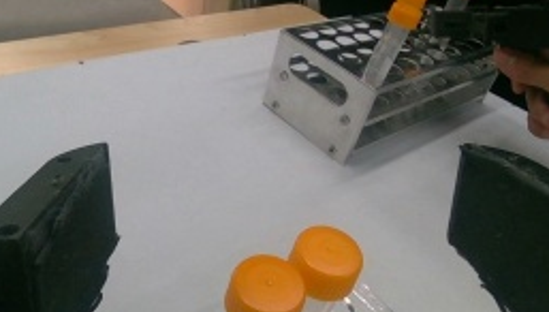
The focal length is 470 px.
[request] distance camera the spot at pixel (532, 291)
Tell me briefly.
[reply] Somewhere near 8.2 cm.
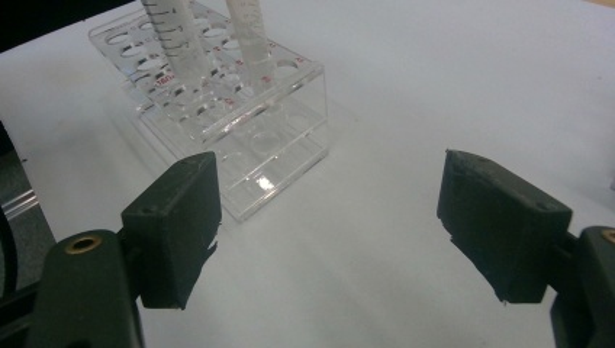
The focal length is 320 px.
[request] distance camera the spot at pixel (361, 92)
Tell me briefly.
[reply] Somewhere near 26.5 cm.
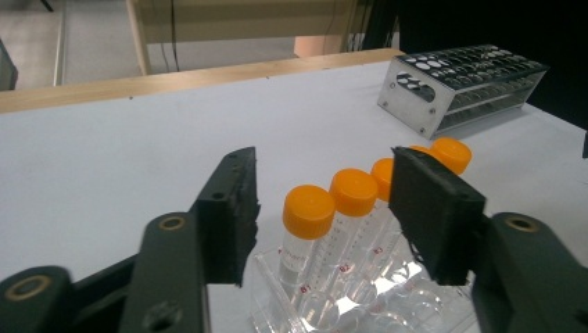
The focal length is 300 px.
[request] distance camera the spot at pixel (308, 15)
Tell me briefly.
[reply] Somewhere near 166.4 cm.
